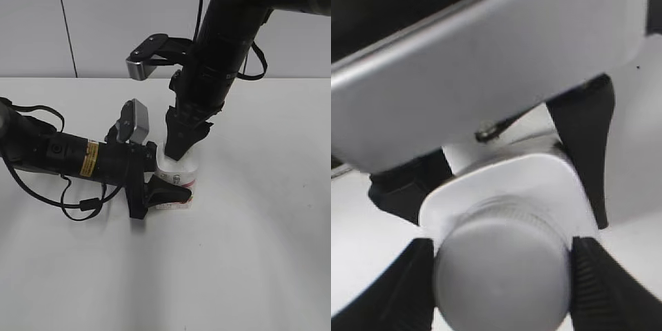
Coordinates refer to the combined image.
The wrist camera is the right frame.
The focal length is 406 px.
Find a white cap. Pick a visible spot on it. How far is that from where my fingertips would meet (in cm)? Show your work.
Where the fingertips would meet: at (503, 269), depth ≈ 12.1 cm
White cap: at (502, 286), depth ≈ 10.0 cm
Ahead = object depth - fingertip depth = 10.0 - 12.1 = -2.1 cm
Right of the fingertips ≈ 0.0 cm
Down from the fingertips ≈ 0.0 cm
Total distance = √(ahead² + right² + down²) = √((-2.1)² + 0.0² + 0.0²) = 2.1 cm
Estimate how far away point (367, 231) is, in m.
0.243
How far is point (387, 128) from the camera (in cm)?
7.1
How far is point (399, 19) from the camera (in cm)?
6.4
